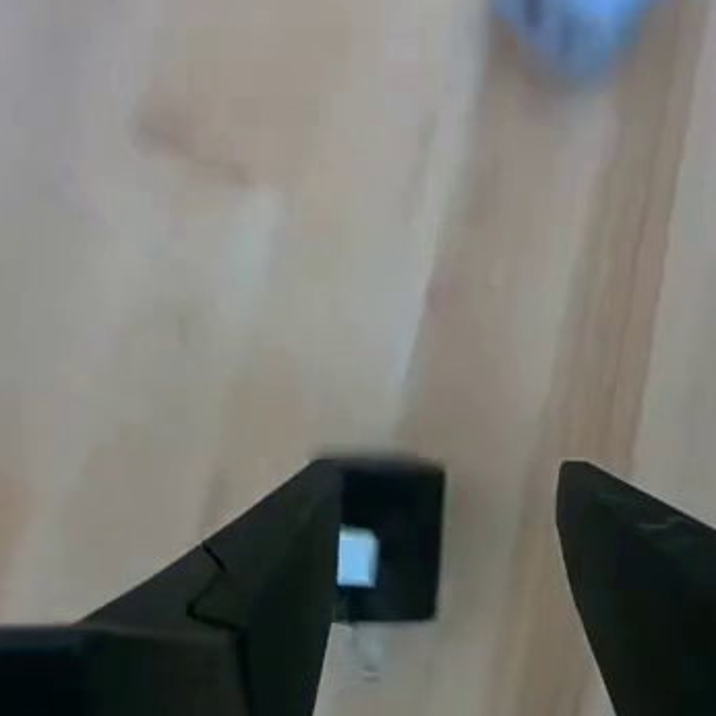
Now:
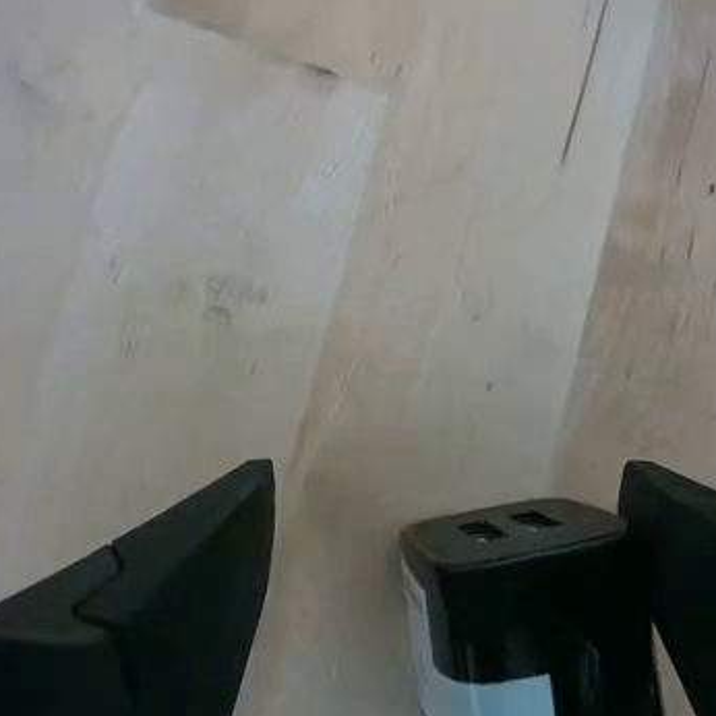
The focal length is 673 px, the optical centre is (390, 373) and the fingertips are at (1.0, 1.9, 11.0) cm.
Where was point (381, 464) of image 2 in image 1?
[283, 418]
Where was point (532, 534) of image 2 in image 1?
[375, 466]
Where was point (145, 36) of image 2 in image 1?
[136, 165]
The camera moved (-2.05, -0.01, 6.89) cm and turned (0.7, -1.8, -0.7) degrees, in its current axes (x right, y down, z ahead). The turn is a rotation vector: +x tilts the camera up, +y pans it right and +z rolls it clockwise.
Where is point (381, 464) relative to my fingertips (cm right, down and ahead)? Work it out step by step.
Match in image 1: (283, 418)
Lens distortion: small
With the camera's turn undone = (283, 418) rotated by (-0.7, 1.8, 0.7) degrees = (304, 425)
Disparity in x = 304 - 381 = -77 px
Pixels from centre = 304 - 390 = -86 px
Depth = (focal length · move right - pixels from centre · move ahead) / disparity = (673 · (-2.05) - (-86) · 6.89) / (-77) = (-1379.65 - (-592.54)) / (-77) = -787.11 / (-77) = 10.2 cm
Right of the camera = (x - centre x) · depth / focal length = (381 - 390) · 10.2 / 673 = -0.1 cm
Down from the camera = (y - centre y) · depth / focal length = (464 - 373) · 10.2 / 673 = 1.4 cm
Offset = (right, down, depth) - fingertips = (-0.1, 1.4, 10.2) - (1.0, 1.9, 11.0) = (-1.1, -0.5, -0.8) cm
Between the fingers? yes
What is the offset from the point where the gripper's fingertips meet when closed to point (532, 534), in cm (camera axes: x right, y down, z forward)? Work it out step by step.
Match in image 1: (375, 466)
Lens distortion: small
With the camera's turn undone = (375, 466) rotated by (-0.7, 1.8, 0.7) degrees = (395, 474)
Disparity in x = 395 - 532 = -137 px
Pixels from centre = 395 - 390 = 5 px
Depth = (focal length · move right - pixels from centre · move ahead) / disparity = (673 · (-2.05) - 5 · 6.89) / (-137) = (-1379.65 - 34.45) / (-137) = -1414.1 / (-137) = 10.3 cm
Right of the camera = (x - centre x) · depth / focal length = (532 - 390) · 10.3 / 673 = 2.2 cm
Down from the camera = (y - centre y) · depth / focal length = (534 - 373) · 10.3 / 673 = 2.5 cm
Offset = (right, down, depth) - fingertips = (2.2, 2.5, 10.3) - (1.0, 1.9, 11.0) = (1.2, 0.6, -0.7) cm
Between the fingers? yes
